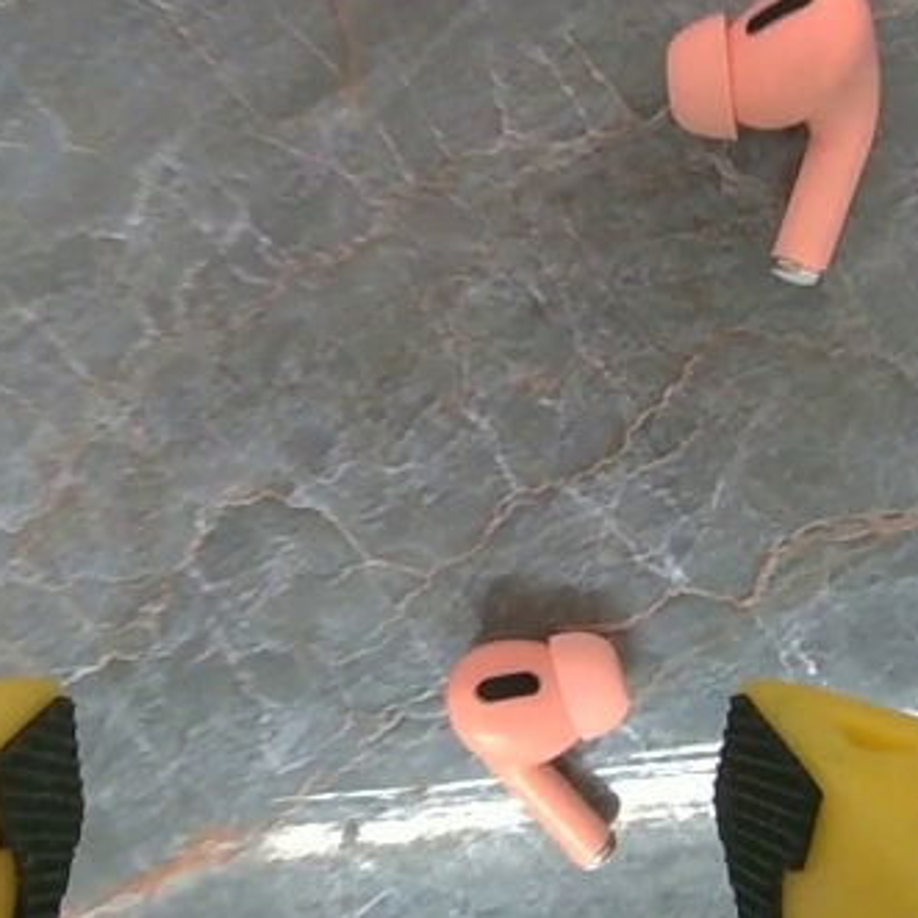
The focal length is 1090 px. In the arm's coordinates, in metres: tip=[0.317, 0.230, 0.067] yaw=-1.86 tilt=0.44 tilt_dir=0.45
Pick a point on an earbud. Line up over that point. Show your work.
Earbud: at (522, 697)
Spot straight below the gripper: (512, 543)
Offset right in the image ≈ 0.003 m
Offset up in the image ≈ -0.015 m
Image right, in the arm's axes = (cos(yaw), sin(yaw)) = (cos(-1.86), sin(-1.86)) = (-0.285, -0.958)
Image up, in the arm's axes = (-sin(yaw), cos(yaw)) = (0.958, -0.285)
Move = offset right × image right + offset up × image up = 0.003 × (-0.285, -0.958) + (-0.015) × (0.958, -0.285) = (-0.015, 0.001) m
Target = tip + move = (0.317, 0.230) + (-0.015, 0.001) = (0.302, 0.231) m
Length of the move = √((-0.015)² + 0.001²) = 0.015 m
Lined up to begin with (within 0.02 m)? 0.015 < 0.02, so yes
